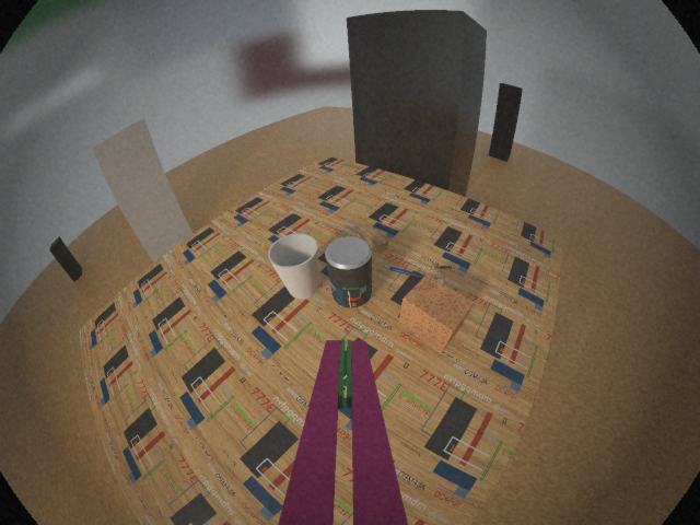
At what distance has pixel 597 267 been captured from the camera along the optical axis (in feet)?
4.414

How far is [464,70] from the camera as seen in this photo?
93.2 centimetres

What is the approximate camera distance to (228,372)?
36.6 cm

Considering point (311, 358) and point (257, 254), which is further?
point (257, 254)

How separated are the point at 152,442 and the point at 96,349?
32.5 centimetres

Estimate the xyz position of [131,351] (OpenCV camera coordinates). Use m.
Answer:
(-0.474, 0.194, 0.382)

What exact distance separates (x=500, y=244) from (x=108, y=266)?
3.044 metres

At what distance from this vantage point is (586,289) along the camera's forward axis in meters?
1.226

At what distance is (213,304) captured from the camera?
1.543 feet

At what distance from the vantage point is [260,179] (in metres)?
2.532

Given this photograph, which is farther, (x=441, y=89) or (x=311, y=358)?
(x=441, y=89)

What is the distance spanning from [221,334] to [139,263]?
82.59 inches

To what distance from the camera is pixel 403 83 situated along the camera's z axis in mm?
1155

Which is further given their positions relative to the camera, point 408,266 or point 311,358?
point 408,266

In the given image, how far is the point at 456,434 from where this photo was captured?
27.8cm

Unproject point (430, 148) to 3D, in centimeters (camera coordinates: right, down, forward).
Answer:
(46.8, -66.6, 132.4)

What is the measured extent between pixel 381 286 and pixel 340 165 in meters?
0.581
